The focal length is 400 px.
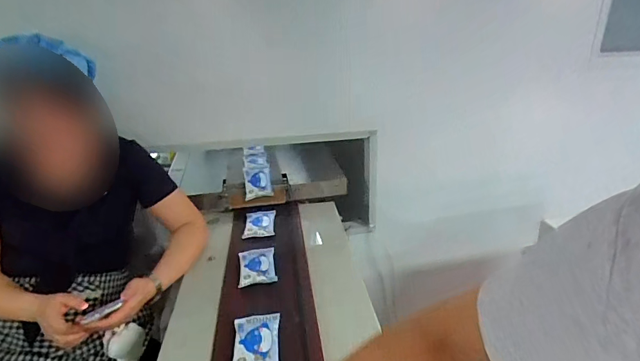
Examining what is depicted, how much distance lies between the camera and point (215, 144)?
122.9 cm

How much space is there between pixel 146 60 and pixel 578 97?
1.45 metres

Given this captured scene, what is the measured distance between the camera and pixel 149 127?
1178mm

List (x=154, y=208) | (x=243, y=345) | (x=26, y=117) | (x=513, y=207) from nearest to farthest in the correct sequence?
(x=243, y=345) → (x=26, y=117) → (x=154, y=208) → (x=513, y=207)

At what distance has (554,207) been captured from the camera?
1.60m

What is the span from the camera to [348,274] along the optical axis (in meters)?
1.49

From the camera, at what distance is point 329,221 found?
1.38 meters

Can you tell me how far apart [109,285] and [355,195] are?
0.75 m

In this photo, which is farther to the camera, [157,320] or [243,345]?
[157,320]

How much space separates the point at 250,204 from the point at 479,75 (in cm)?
78.3

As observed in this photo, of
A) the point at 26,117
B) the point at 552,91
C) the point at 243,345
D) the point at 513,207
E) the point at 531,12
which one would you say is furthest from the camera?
the point at 513,207

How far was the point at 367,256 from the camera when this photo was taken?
57.19 inches

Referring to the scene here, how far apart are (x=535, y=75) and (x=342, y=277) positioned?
0.94m

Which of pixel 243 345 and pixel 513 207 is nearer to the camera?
pixel 243 345

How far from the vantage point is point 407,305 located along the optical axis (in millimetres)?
1579

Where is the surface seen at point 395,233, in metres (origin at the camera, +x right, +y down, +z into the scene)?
(0.263, 0.184, 1.415)

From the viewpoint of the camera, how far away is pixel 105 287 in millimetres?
1024

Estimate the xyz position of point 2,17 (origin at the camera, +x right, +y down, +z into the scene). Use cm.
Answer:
(-75.2, -38.5, 95.4)

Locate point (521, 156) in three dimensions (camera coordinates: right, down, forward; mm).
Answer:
(722, -86, 1443)

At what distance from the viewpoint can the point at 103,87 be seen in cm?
107.0

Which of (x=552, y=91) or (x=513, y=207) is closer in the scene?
(x=552, y=91)

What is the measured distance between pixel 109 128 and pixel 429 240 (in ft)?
3.61

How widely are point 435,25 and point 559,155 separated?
938mm
